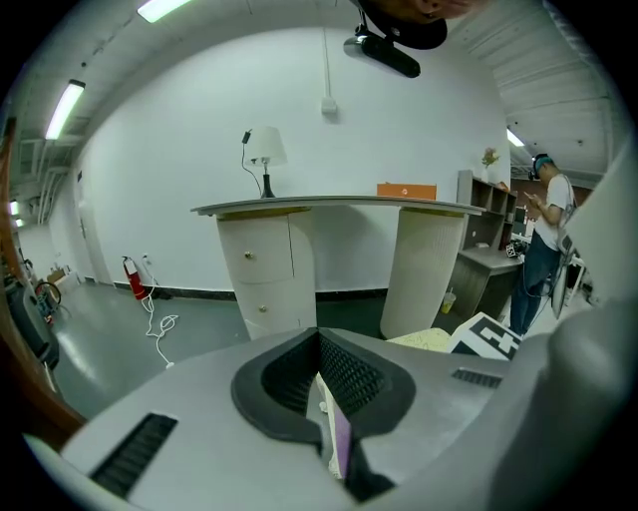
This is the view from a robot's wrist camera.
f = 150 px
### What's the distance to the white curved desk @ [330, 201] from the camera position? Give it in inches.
15.5 in

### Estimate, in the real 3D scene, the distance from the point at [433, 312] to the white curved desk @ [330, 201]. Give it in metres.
0.690 m

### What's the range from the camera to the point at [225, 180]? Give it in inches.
32.4 in

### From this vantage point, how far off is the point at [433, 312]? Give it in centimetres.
58.4 cm

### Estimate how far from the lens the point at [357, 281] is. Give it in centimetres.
108.7 cm

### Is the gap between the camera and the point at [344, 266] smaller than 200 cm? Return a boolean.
true

